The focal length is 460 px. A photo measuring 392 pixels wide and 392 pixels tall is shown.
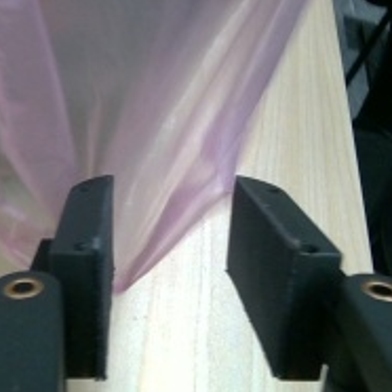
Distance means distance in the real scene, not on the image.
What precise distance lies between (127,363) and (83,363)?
105mm

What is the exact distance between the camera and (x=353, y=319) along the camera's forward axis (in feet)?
0.23

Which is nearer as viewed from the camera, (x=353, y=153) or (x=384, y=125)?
(x=353, y=153)

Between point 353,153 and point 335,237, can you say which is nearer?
point 335,237

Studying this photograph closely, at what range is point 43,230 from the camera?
7.06 inches

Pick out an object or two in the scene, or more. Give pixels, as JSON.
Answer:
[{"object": "bag", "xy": [2, 89]}]

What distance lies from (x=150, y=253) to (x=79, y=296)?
124 millimetres

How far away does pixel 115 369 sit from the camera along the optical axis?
17.2 cm

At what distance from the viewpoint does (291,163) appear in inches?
10.00

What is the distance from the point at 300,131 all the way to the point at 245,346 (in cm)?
13.1

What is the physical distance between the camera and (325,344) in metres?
0.08

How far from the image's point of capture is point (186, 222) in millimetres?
210

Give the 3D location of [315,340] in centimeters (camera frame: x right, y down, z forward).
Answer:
(2.0, 2.5, 8.3)

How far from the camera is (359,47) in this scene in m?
1.51

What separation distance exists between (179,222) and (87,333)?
131 millimetres

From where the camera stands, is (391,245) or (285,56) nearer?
(285,56)

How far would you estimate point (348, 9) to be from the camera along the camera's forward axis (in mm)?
1622

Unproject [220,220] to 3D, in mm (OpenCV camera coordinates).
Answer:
(11, 11, 222)
